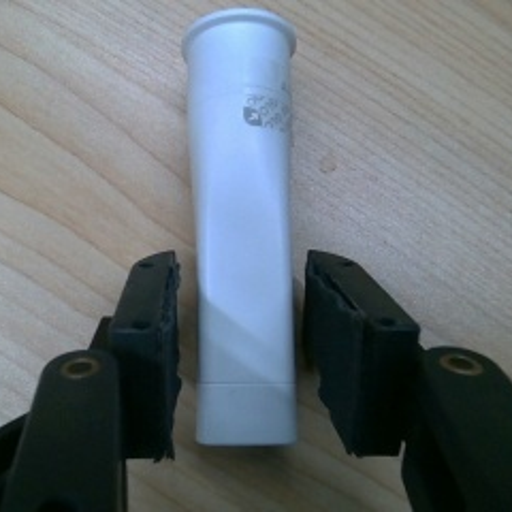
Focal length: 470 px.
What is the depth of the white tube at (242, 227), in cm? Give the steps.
Actual span ≈ 1.9 cm
Endpoints: (197, 227), (289, 227)
Apparent span = 289 - 197 = 92 px
Depth = focal length × actual span / apparent span = 470 × 1.9 / 92 = 9.7 cm
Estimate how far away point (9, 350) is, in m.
0.110
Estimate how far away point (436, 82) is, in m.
0.123
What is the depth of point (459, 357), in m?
0.066
